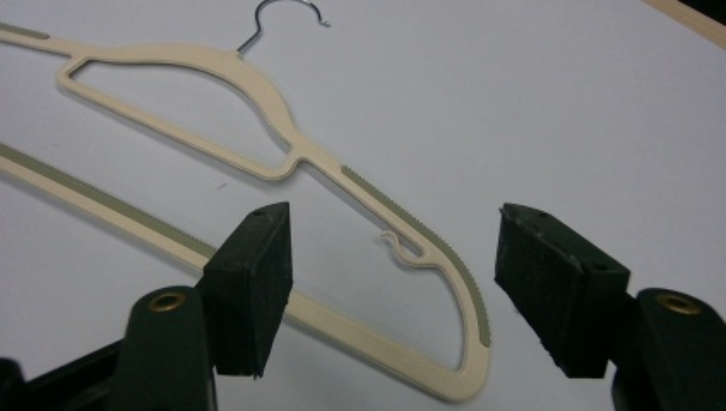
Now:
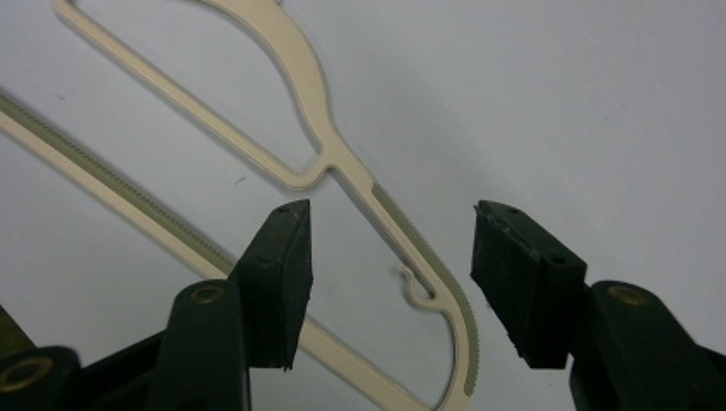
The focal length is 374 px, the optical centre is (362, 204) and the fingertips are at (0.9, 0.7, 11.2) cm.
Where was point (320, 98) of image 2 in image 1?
[284, 112]
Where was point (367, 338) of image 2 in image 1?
[365, 306]
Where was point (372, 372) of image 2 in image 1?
[378, 340]
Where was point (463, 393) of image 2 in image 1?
[480, 344]
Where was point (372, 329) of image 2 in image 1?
[368, 297]
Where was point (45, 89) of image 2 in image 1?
[42, 141]
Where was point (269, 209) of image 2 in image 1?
[246, 211]
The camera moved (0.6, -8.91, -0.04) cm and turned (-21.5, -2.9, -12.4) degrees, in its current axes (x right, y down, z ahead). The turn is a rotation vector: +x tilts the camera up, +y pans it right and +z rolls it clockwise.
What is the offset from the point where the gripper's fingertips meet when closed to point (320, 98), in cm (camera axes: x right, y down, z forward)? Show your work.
Match in image 1: (284, 112)
Lens distortion: small
With the camera's turn undone = (284, 112) rotated by (21.5, 2.9, 12.4) degrees = (333, -75)
Parallax in y = -75 - 98 = -173 px
Pixels from centre = -75 - 204 = -279 px
Depth = (focal length * move down - pixels from centre * move ahead) / parallax = (374 * (-8.91) - (-279) * (-0.04)) / (-173) = (-3332.34 - 11.16) / (-173) = -3343.5 / (-173) = 19.3 cm
Right of the camera = (x - centre x) * depth / focal length = (320 - 362) * 19.3 / 374 = -2.2 cm
Down from the camera = (y - centre y) * depth / focal length = (98 - 204) * 19.3 / 374 = -5.5 cm
Offset = (right, down, depth) - fingertips = (-2.2, -5.5, 19.3) - (0.9, 0.7, 11.2) = (-3.1, -6.2, 8.1) cm
Between the fingers? no
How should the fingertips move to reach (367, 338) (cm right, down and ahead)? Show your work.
Match in image 1: (365, 306)
Lens distortion: small
With the camera's turn undone = (365, 306) rotated by (21.5, 2.9, 12.4) degrees = (377, 165)
Parallax in y = 165 - 338 = -173 px
Pixels from centre = 165 - 204 = -39 px
Depth = (focal length * move down - pixels from centre * move ahead) / parallax = (374 * (-8.91) - (-39) * (-0.04)) / (-173) = (-3332.34 - 1.56) / (-173) = -3333.9 / (-173) = 19.3 cm
Right of the camera = (x - centre x) * depth / focal length = (367 - 362) * 19.3 / 374 = 0.3 cm
Down from the camera = (y - centre y) * depth / focal length = (338 - 204) * 19.3 / 374 = 6.9 cm
Offset = (right, down, depth) - fingertips = (0.3, 6.9, 19.3) - (0.9, 0.7, 11.2) = (-0.6, 6.2, 8.1) cm
Between the fingers? no
